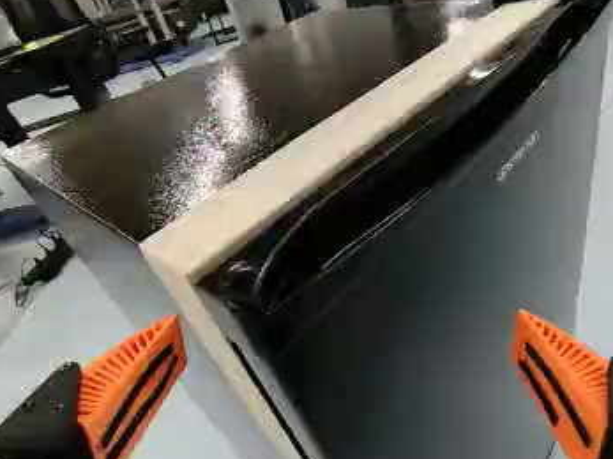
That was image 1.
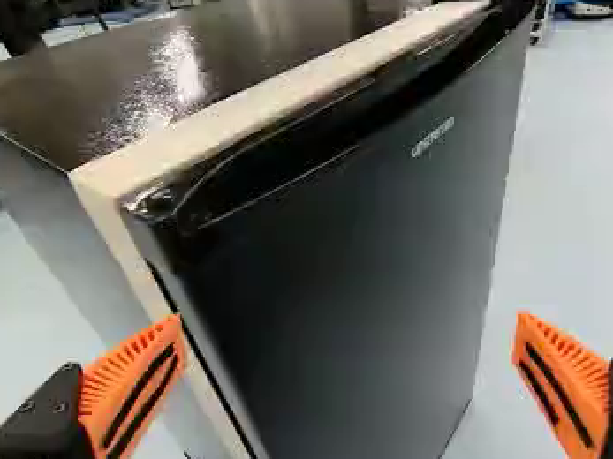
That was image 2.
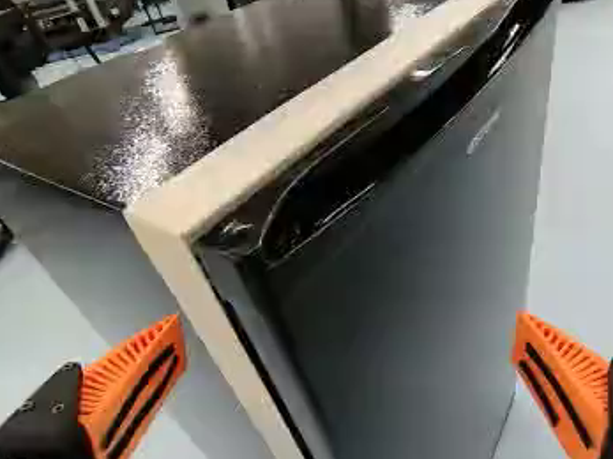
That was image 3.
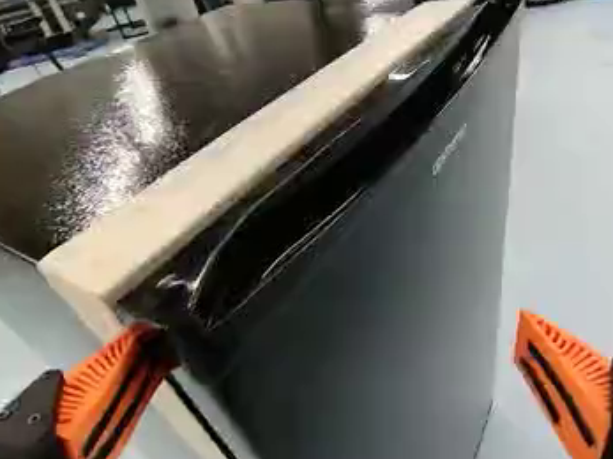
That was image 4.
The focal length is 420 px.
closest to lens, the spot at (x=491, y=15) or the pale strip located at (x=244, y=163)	pale strip located at (x=244, y=163)
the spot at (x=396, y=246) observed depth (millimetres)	271
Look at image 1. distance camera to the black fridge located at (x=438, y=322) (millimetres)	280
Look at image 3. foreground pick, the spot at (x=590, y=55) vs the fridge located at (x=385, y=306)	fridge located at (x=385, y=306)
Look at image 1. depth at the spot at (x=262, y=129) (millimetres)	298
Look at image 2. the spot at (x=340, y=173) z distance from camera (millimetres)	265
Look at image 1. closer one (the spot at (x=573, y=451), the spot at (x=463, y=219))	spot at (x=573, y=451)
